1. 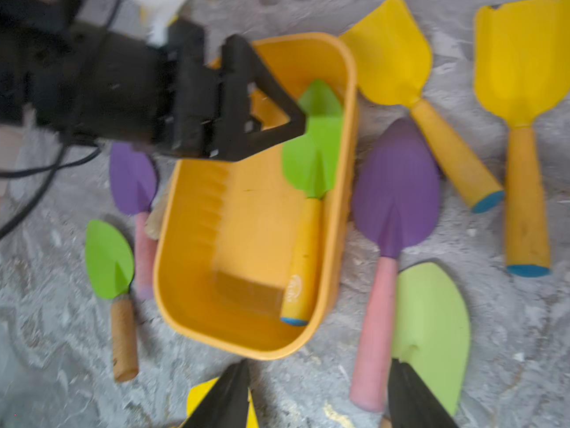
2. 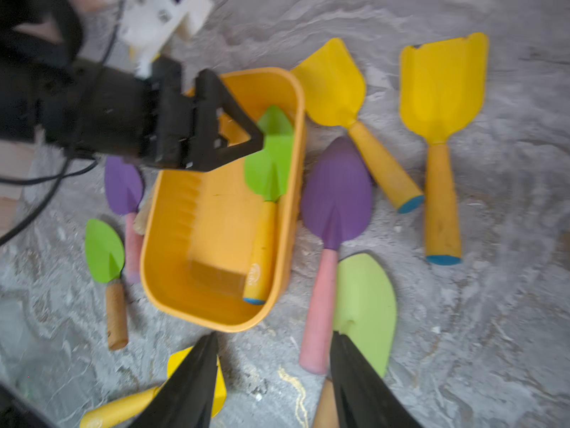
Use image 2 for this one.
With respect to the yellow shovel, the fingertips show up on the left side of the frame.
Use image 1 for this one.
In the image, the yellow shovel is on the right.
